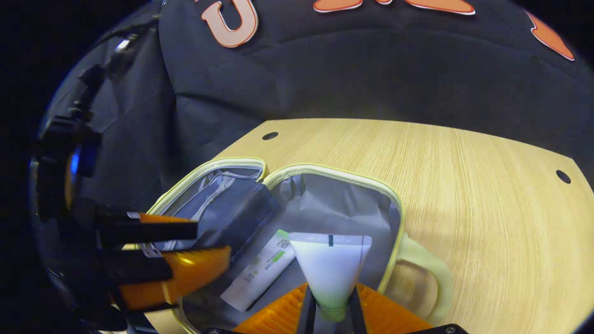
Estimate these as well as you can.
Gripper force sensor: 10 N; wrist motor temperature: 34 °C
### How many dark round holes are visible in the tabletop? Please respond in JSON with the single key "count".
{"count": 2}

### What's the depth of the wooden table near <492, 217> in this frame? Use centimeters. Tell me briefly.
19.3 cm.

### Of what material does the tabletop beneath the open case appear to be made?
The tabletop appears to be made of light-coloured wood.

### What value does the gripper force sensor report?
10 N

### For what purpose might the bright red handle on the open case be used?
The handle on the open case is not bright red but a pale cream colour.

